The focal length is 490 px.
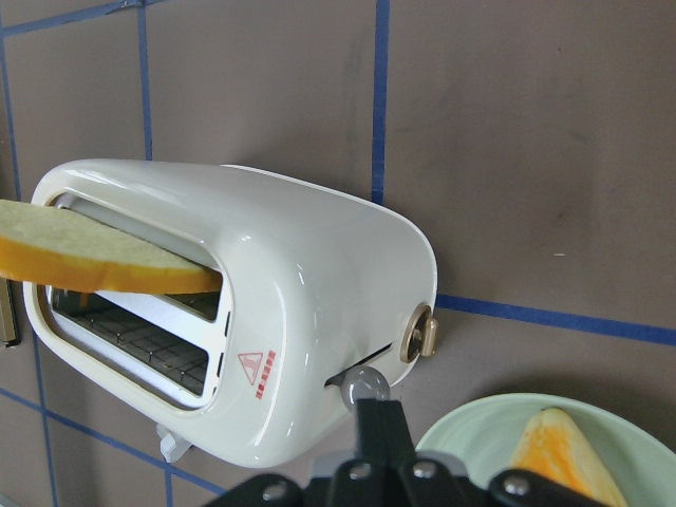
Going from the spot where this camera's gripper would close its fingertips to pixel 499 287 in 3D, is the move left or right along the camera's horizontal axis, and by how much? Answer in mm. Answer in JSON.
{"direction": "right", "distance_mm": 93}

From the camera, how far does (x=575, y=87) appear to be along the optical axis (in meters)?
0.286

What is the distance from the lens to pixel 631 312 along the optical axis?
11.42 inches

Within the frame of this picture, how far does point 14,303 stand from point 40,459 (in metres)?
0.225

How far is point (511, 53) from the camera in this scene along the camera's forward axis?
300 mm

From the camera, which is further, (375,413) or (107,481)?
(107,481)

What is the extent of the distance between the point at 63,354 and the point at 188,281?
120 mm

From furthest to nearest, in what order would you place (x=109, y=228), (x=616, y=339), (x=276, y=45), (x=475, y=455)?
(x=276, y=45) > (x=475, y=455) > (x=616, y=339) > (x=109, y=228)

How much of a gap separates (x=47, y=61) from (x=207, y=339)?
0.460 meters

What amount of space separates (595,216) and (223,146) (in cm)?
29.6

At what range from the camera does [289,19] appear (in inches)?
14.69

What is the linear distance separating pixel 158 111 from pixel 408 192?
261 mm

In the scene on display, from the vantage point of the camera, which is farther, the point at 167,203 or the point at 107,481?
the point at 107,481

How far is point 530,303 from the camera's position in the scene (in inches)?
12.53

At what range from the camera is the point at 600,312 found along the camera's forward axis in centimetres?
29.8

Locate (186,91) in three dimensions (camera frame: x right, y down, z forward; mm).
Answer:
(-141, -142, 436)

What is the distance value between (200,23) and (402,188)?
0.763ft

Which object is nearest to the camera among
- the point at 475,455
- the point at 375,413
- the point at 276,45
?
the point at 375,413

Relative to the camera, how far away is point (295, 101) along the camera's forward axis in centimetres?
38.2

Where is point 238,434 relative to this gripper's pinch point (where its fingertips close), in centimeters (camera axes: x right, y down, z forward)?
(-6.1, 2.7, 7.1)

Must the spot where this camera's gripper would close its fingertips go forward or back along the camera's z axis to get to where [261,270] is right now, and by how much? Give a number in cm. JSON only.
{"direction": "forward", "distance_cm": 5.5}

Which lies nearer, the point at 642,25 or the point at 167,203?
the point at 167,203

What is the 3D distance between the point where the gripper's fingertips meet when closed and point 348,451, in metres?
0.275

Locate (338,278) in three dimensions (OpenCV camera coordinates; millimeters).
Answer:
(-3, 13, 225)

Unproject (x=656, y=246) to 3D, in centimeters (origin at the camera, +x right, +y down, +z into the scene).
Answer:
(17.9, -0.2, 27.9)

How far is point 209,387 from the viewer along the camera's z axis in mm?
242

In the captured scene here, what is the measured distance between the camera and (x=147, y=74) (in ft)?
1.499
